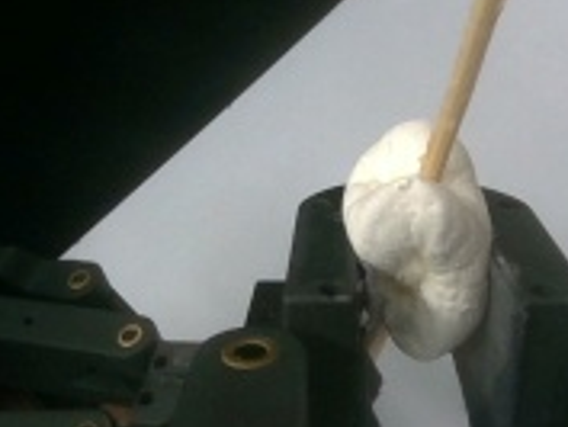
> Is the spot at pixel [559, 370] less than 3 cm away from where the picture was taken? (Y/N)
N.
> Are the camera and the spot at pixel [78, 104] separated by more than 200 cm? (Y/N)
N.
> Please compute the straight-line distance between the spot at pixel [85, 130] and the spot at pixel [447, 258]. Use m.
Approx. 0.780 m.
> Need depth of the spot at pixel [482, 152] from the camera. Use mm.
Approx. 297 mm.
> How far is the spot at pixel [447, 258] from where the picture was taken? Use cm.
Approx. 8.1 cm.
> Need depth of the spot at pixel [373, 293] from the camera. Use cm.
Approx. 8.8 cm.
